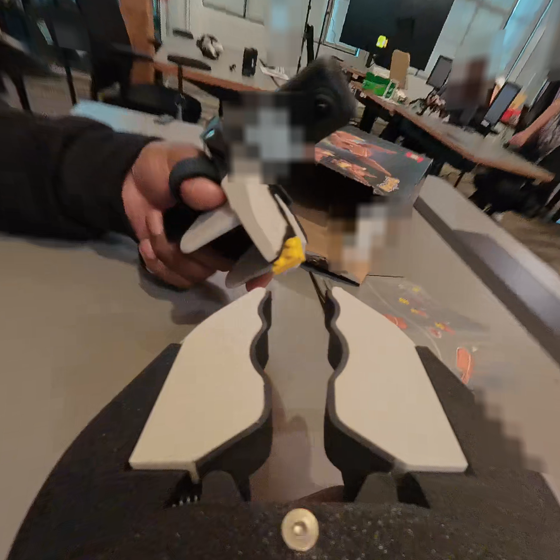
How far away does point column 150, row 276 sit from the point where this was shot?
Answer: 28 centimeters, roughly.
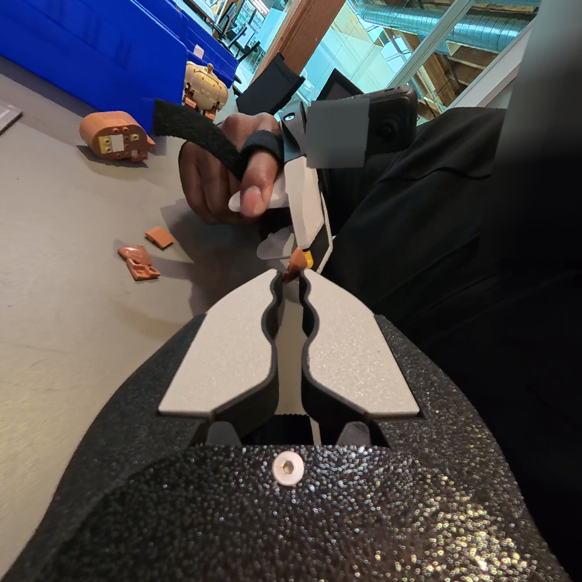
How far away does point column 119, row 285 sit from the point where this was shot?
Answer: 16 centimeters, roughly.
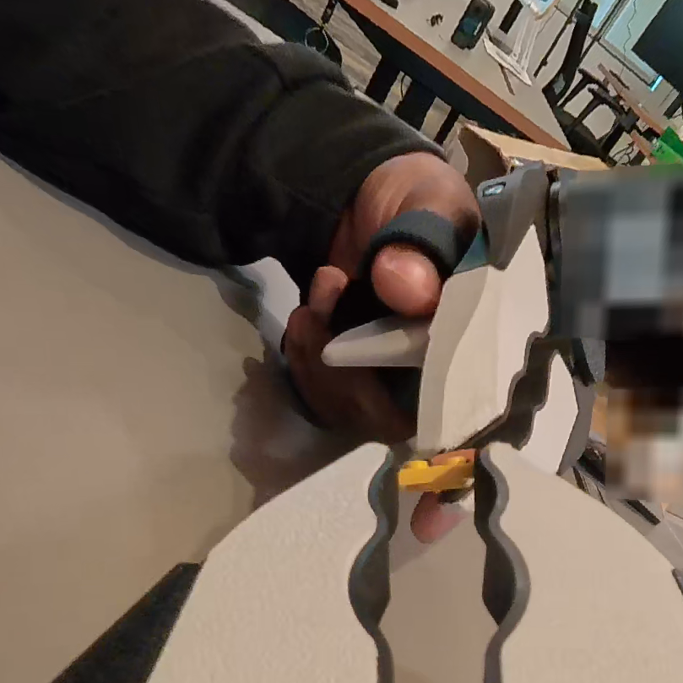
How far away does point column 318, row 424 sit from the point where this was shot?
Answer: 29 centimeters, roughly.
